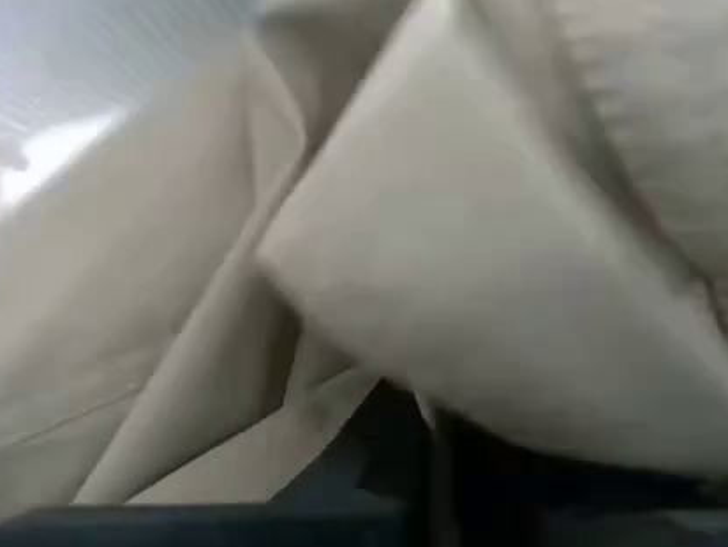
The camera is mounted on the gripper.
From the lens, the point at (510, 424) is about 3 inches away.
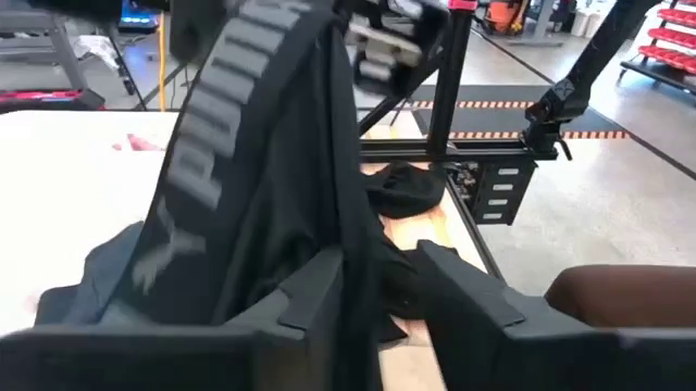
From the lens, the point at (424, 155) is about 30 inches away.
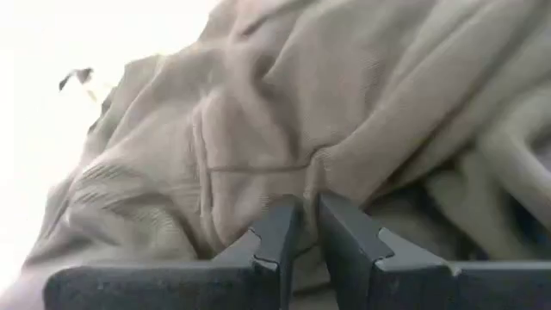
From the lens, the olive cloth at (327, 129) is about 4 inches away.
